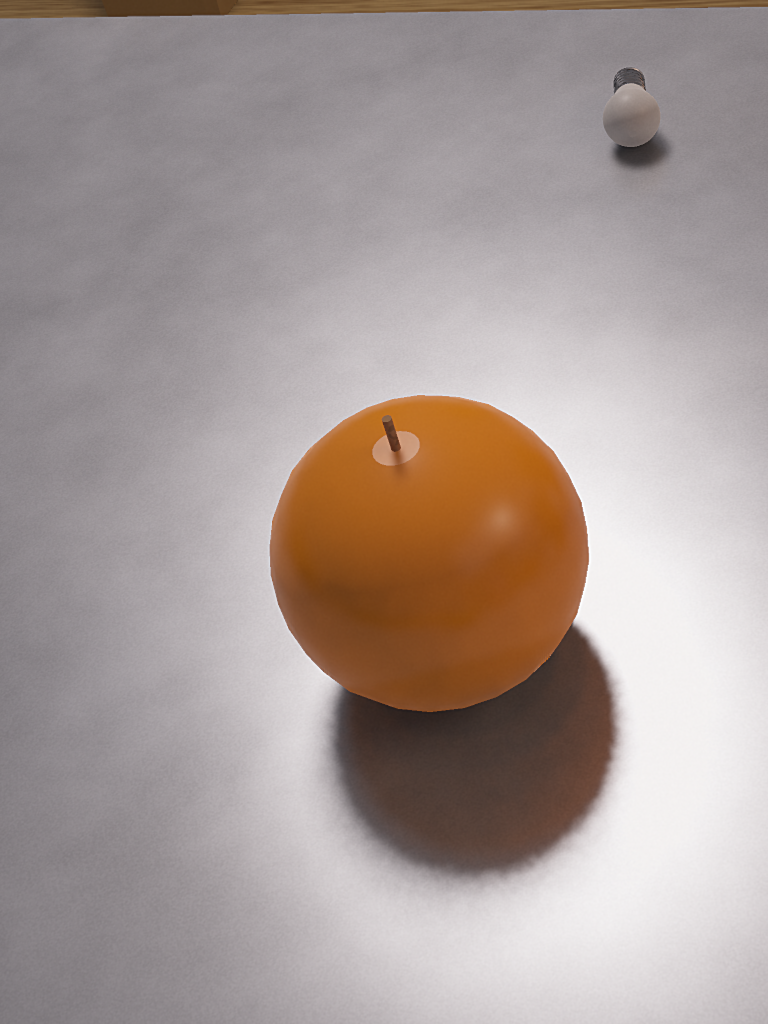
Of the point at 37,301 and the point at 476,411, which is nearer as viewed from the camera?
the point at 476,411

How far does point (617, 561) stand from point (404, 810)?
98 millimetres

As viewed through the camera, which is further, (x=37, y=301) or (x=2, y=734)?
(x=37, y=301)

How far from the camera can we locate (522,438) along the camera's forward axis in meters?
0.417

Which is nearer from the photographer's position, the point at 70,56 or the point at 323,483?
the point at 323,483

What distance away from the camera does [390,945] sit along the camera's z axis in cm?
40.1

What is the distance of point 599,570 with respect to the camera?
468 mm

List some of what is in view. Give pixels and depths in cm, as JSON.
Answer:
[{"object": "bulb", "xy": [631, 110], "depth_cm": 59.1}]

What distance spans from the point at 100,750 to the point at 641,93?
0.307 meters

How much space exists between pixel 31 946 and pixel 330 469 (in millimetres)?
146

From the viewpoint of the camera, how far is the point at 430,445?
1.333ft

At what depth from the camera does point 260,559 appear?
503mm

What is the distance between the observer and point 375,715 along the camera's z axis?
45.1cm

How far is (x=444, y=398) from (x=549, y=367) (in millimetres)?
115

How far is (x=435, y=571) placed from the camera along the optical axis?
394mm

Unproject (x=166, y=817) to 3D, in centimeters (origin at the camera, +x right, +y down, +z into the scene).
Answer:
(-5.9, 8.3, 44.4)

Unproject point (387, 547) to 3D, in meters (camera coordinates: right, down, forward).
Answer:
(0.001, 0.009, 0.395)

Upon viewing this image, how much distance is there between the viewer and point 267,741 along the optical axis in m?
0.454
